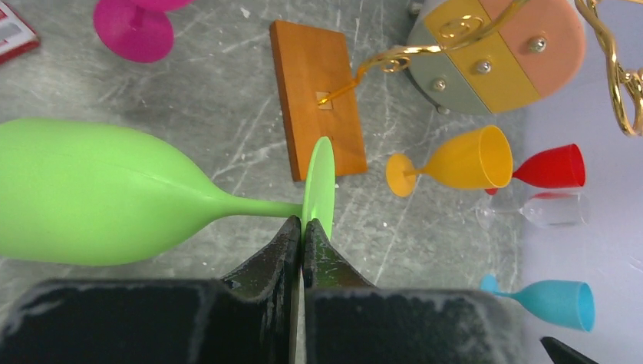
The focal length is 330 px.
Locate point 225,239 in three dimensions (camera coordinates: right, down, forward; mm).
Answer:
(-109, 65, 373)

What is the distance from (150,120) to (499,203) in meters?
0.73

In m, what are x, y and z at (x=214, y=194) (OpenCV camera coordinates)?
(-0.045, 0.005, 0.140)

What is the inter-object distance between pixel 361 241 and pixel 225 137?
0.25 m

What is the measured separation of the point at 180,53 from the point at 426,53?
0.864 ft

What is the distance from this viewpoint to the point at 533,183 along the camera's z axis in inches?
25.86

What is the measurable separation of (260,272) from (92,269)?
0.971 feet

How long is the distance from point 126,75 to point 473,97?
519mm

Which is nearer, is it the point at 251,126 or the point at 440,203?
the point at 251,126

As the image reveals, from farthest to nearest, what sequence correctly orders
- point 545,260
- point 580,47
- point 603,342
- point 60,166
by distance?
point 545,260 > point 603,342 > point 580,47 > point 60,166

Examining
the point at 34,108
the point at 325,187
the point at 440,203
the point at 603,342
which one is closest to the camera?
the point at 325,187

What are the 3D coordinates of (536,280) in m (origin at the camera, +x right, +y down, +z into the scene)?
(0.526, 0.241, 0.803)

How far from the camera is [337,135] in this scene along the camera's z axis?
46.5cm

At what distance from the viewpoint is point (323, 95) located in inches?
17.99

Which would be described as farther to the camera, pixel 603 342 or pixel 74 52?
pixel 603 342

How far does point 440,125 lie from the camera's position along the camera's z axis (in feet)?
2.14

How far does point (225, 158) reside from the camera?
1.260ft

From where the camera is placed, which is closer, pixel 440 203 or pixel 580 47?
pixel 580 47

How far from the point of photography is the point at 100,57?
0.32 metres

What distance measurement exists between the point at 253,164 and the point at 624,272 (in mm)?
792

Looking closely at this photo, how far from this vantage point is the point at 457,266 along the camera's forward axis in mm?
629

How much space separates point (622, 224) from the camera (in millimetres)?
707

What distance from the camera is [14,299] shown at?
26.4 cm
